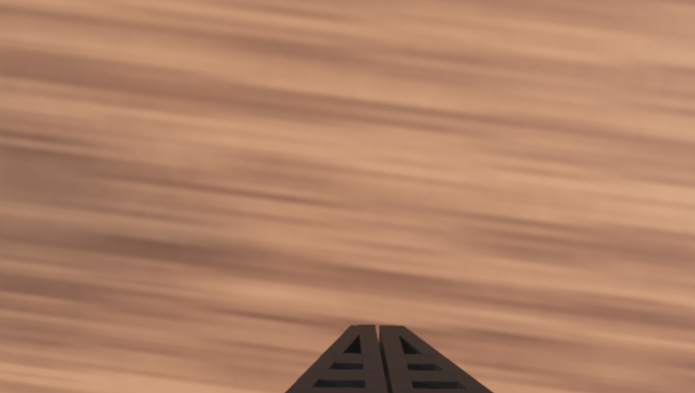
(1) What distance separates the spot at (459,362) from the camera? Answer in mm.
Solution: 184 mm
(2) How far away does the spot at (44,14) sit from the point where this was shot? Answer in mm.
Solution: 154 mm
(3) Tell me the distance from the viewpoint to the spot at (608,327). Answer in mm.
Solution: 180 mm
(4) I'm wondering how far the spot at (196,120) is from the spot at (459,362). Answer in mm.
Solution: 95 mm
